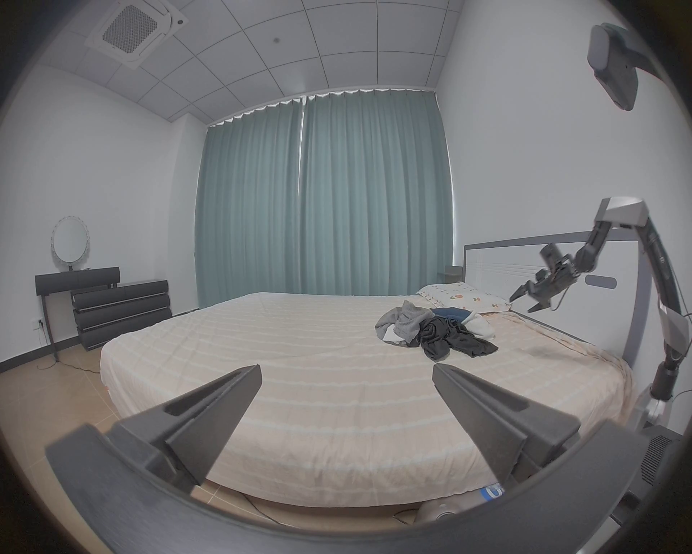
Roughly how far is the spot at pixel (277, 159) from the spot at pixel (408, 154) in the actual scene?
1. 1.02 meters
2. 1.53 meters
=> 2. 1.53 meters
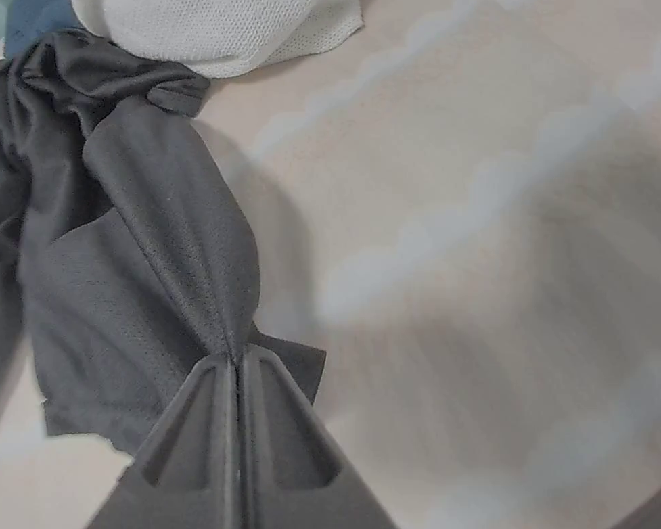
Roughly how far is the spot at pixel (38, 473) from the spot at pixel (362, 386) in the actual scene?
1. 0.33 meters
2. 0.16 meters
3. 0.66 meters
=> 2. 0.16 meters
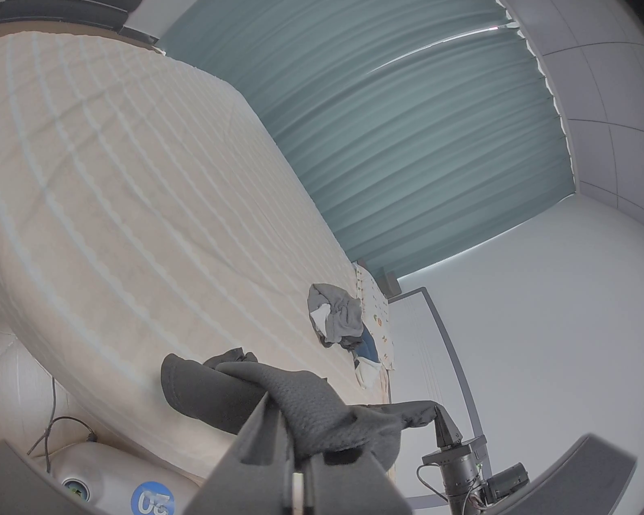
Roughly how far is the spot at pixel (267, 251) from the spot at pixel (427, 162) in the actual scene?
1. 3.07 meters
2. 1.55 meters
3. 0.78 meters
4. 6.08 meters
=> 2. 1.55 meters
